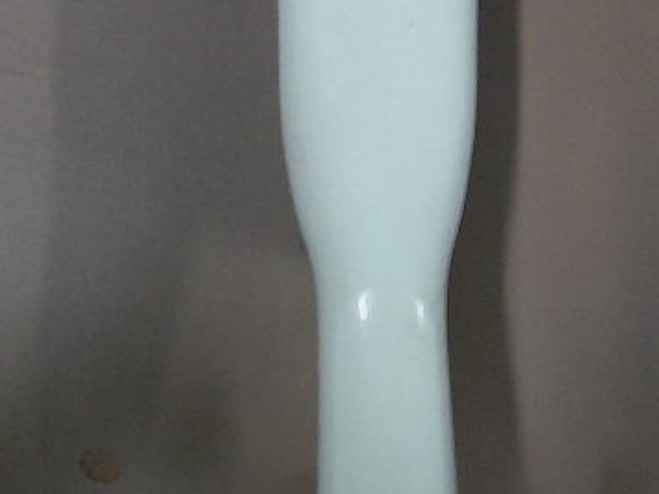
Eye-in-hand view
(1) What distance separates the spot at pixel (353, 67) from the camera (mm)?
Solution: 163 mm
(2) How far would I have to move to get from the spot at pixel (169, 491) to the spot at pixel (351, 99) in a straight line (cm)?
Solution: 10.9 cm
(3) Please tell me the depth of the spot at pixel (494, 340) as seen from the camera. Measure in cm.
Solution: 21.4 cm
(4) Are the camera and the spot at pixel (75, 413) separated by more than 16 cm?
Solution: yes
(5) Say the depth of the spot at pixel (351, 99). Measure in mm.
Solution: 163 mm
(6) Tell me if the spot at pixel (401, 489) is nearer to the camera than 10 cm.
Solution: no
